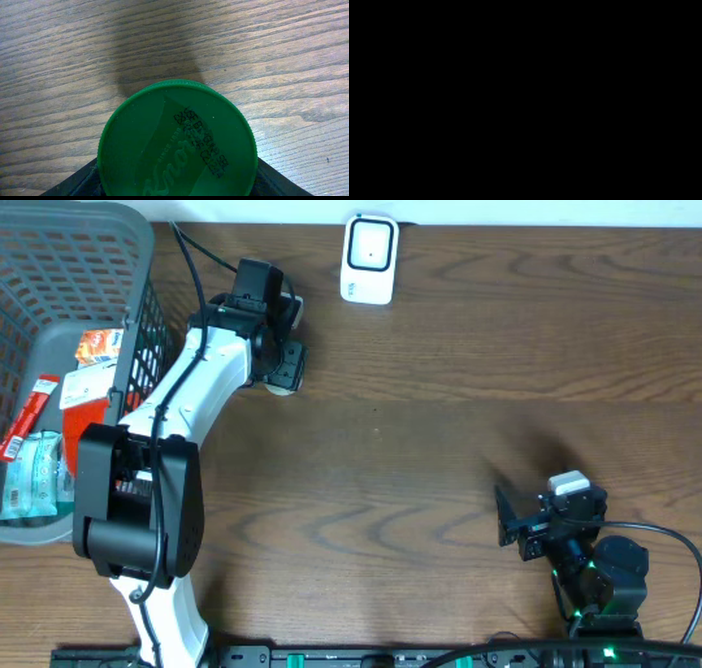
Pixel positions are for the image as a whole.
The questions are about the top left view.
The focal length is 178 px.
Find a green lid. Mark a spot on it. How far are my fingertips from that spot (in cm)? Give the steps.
Where the fingertips would meet: at (174, 159), depth ≈ 9.5 cm
Green lid: at (177, 142), depth ≈ 6.9 cm
Forward = object depth - fingertip depth = 6.9 - 9.5 = -2.6 cm
Right of the fingertips ≈ 0.2 cm
Down from the fingertips ≈ -1.6 cm
Distance = sqrt(forward^2 + right^2 + down^2) = sqrt((-2.6)^2 + 0.2^2 + (-1.6)^2) = 3.1 cm
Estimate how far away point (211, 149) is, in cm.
6.9
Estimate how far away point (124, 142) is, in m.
0.068
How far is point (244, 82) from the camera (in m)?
0.126
